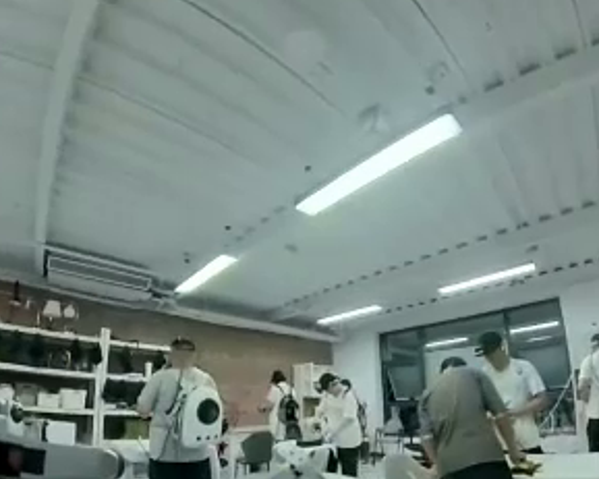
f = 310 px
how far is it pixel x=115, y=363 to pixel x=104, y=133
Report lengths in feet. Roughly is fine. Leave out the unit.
9
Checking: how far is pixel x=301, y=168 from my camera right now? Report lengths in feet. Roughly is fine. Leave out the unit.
8
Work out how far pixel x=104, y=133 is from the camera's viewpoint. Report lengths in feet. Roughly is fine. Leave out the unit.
7
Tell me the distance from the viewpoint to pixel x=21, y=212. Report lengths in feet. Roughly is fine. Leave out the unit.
9
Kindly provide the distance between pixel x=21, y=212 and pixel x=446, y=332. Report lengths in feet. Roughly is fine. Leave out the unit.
20
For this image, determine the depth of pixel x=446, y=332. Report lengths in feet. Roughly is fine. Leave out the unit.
17
